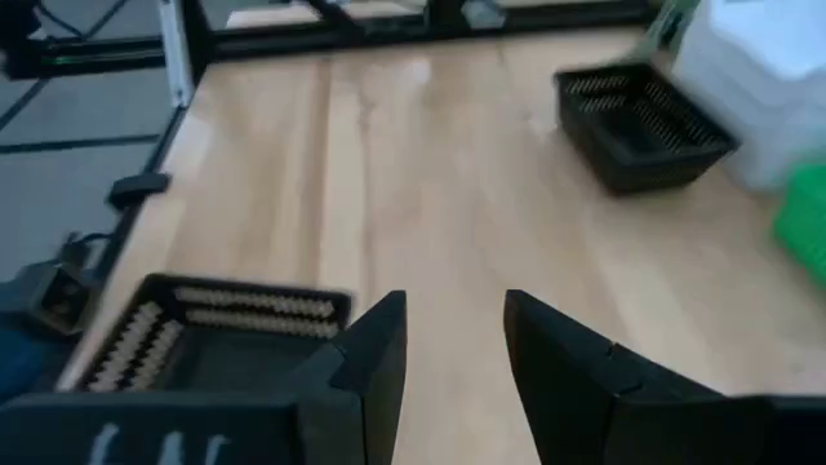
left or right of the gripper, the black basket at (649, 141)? That's right.
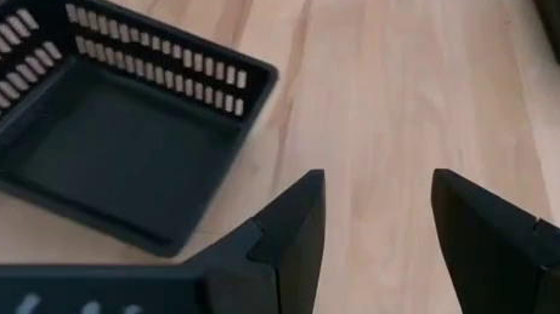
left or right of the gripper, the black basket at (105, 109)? That's left.
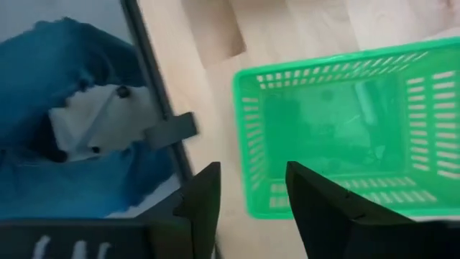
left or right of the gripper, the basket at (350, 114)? That's right.
